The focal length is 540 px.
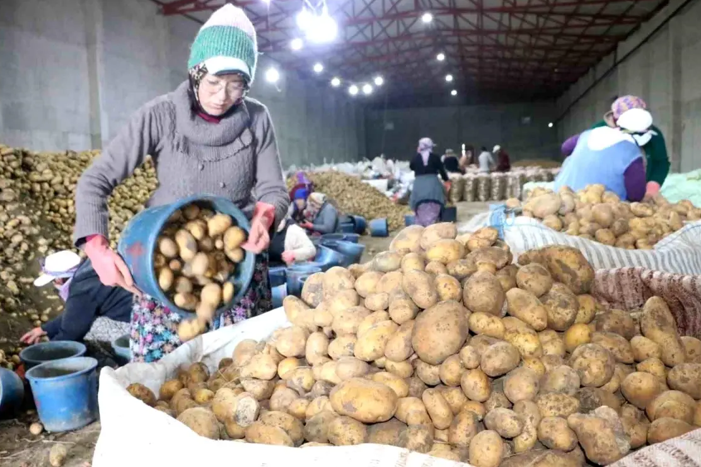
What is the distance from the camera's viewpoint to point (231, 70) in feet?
5.76

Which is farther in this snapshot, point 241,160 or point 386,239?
point 386,239

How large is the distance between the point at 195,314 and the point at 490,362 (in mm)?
973

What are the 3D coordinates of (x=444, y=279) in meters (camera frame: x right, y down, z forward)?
(0.23, 0.11, 1.34)

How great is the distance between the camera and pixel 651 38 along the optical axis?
13451 millimetres

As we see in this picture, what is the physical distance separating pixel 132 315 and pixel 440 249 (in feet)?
3.89

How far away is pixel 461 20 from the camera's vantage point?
615 inches

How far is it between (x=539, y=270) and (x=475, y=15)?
1488cm

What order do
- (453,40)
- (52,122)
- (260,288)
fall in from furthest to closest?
(453,40), (52,122), (260,288)

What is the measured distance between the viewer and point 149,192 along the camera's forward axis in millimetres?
5964

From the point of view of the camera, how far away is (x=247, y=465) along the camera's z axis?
921 mm

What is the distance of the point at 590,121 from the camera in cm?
2076

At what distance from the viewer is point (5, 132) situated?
7.14 m

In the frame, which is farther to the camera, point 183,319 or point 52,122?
point 52,122

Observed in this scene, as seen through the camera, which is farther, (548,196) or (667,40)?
(667,40)

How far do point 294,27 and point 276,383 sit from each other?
43.3 ft

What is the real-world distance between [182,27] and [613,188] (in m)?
10.6

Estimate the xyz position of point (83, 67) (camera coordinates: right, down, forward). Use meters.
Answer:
(-4.32, -2.69, 8.63)

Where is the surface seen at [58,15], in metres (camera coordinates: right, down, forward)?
(-4.43, -3.31, 8.10)

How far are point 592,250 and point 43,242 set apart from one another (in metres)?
4.18

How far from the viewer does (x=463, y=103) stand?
91.8 ft

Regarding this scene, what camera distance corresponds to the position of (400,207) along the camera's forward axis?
34.8 feet

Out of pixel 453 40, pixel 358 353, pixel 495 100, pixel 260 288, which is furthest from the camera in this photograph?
pixel 495 100
